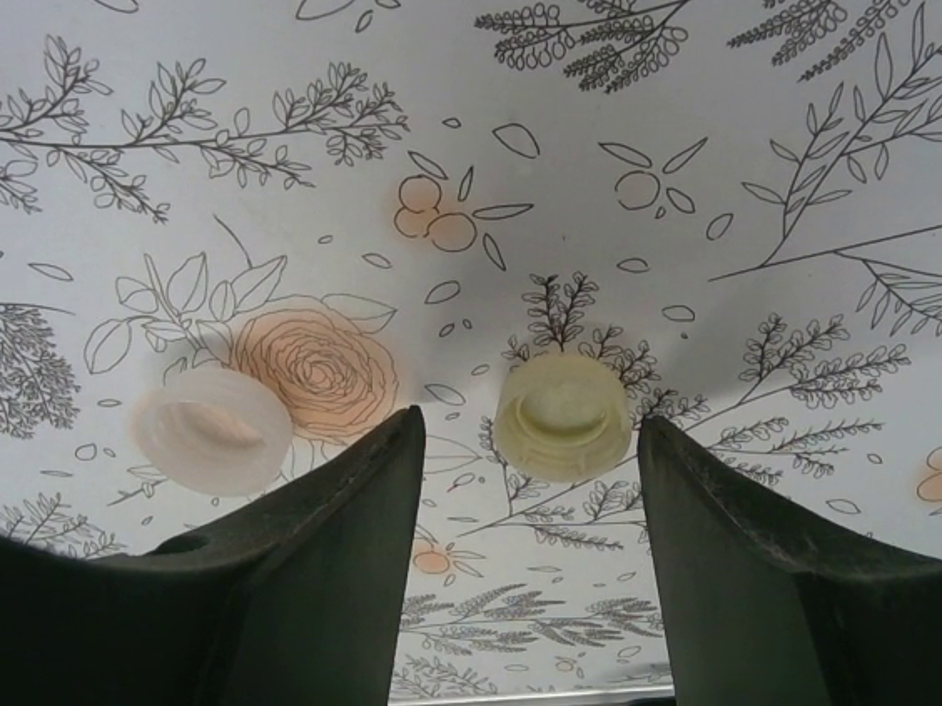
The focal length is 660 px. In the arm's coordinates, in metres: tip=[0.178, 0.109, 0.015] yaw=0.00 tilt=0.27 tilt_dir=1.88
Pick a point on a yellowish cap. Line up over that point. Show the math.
Yellowish cap: pixel (565, 416)
Going straight down, the gripper lands at: (530, 425)
Gap right in the picture ≈ 0.008 m
Gap up in the picture ≈ 0.003 m
Picture right, in the arm's axes = (cos(yaw), sin(yaw)) = (cos(0.00), sin(0.00)) = (1.000, 0.000)
Picture up, in the arm's axes = (-sin(yaw), cos(yaw)) = (0.000, 1.000)
Move = gap right × picture right + gap up × picture up = 0.008 × (1.000, 0.000) + 0.003 × (0.000, 1.000) = (0.008, 0.003) m
Goal = tip + move = (0.178, 0.109) + (0.008, 0.003) = (0.186, 0.112) m
Distance to move = √(0.008² + 0.003²) = 0.009 m
Lined up before the move (within 0.02 m)? 0.009 < 0.02, so yes
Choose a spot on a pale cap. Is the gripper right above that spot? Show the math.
Pale cap: pixel (214, 428)
Going straight down, the gripper lands at: (530, 425)
Gap right in the picture ≈ -0.074 m
Gap up in the picture ≈ -0.004 m
Picture right, in the arm's axes = (cos(yaw), sin(yaw)) = (cos(0.00), sin(0.00)) = (1.000, 0.000)
Picture up, in the arm's axes = (-sin(yaw), cos(yaw)) = (0.000, 1.000)
Move = gap right × picture right + gap up × picture up = -0.074 × (1.000, 0.000) + (-0.004) × (0.000, 1.000) = (-0.074, -0.004) m
Goal = tip + move = (0.178, 0.109) + (-0.074, -0.004) = (0.104, 0.105) m
Distance to move = √((-0.074)² + (-0.004)²) = 0.074 m
Lined up (within 0.02 m)? 0.074 ≥ 0.02, so no
